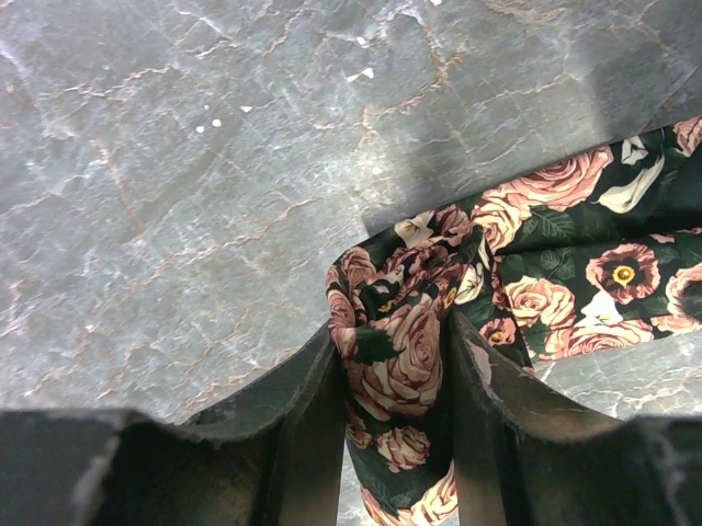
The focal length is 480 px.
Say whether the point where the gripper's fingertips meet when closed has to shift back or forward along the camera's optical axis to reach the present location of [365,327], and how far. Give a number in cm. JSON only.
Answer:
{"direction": "back", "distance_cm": 3.9}

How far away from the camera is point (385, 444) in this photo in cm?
11.6

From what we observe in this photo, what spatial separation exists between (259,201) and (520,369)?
0.13 m

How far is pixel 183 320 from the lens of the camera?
0.22 meters

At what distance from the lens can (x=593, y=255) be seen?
0.15m

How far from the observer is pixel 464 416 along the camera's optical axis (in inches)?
3.84

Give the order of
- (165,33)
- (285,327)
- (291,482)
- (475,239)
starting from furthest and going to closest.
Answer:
1. (285,327)
2. (165,33)
3. (475,239)
4. (291,482)

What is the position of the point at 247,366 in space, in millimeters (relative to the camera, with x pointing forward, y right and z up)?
(222, -46, -47)

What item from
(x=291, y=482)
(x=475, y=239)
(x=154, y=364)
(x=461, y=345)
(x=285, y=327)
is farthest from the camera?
(x=154, y=364)

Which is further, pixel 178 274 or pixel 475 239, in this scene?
pixel 178 274

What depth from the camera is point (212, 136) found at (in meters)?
0.19

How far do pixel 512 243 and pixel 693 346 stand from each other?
0.275 ft

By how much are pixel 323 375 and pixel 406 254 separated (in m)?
0.08

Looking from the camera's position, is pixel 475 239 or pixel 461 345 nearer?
pixel 461 345

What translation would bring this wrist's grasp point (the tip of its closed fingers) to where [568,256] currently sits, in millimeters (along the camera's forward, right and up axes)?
(9, 61, 21)

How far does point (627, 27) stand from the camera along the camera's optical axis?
0.14 m

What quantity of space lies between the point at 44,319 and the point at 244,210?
12.2cm

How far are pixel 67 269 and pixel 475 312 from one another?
0.18 metres

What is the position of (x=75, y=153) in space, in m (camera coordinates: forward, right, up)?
(0.203, -0.110, 0.044)

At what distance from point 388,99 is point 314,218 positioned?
5.3cm

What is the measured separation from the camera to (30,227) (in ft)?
0.73

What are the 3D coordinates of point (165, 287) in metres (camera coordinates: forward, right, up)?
(0.217, -0.080, -0.011)

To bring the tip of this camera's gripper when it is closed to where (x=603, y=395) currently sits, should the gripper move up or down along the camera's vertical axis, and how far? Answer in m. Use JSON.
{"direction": "down", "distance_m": 0.036}

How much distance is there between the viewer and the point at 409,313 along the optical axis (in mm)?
110

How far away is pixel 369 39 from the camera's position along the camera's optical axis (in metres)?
0.16

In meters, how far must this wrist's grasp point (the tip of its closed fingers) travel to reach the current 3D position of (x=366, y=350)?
0.04

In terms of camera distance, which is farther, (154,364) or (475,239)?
(154,364)
